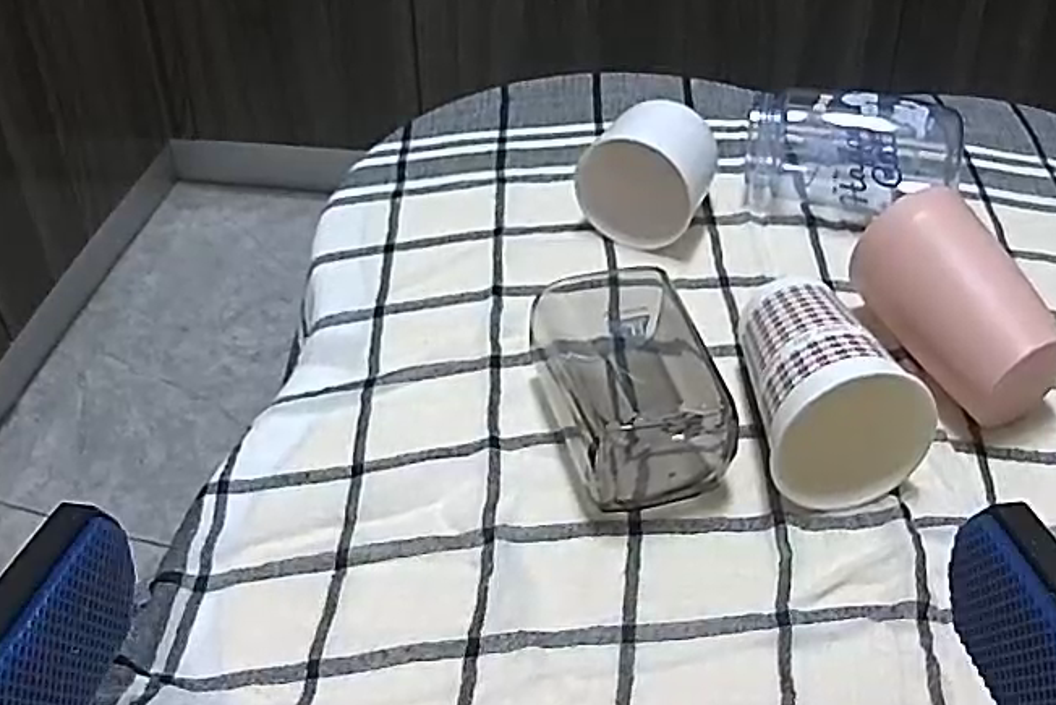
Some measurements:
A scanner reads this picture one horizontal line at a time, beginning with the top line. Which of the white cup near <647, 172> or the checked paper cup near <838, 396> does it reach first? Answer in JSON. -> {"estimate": "the white cup"}
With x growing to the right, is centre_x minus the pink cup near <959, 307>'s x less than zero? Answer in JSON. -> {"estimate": "yes"}
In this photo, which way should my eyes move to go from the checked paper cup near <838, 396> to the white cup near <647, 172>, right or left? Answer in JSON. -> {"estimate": "left"}
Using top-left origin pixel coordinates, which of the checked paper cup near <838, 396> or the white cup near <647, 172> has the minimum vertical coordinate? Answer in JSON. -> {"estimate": "the white cup"}
